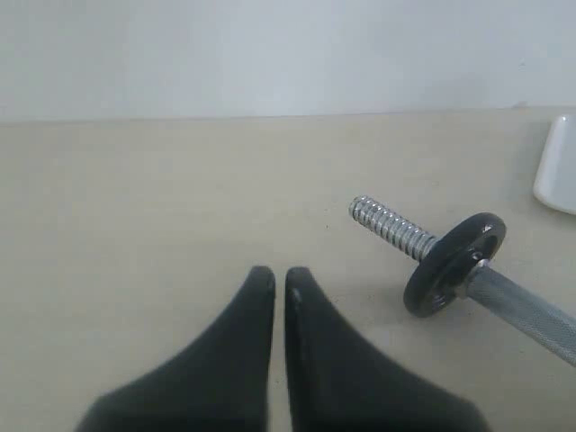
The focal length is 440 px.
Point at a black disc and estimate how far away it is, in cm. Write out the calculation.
Position in the image: (474, 240)
Edge pixels: (408, 310), (495, 215)
Apparent size = sqrt((495 - 408)^2 + (310 - 215)^2) = 129 px
Real size ≈ 9.2 cm
Distance from the camera = focal length * real size / apparent size = 440 * 9.2 / 129 = 31.4 cm
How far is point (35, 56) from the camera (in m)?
0.64
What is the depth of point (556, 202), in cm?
46.9
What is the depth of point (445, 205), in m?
0.47
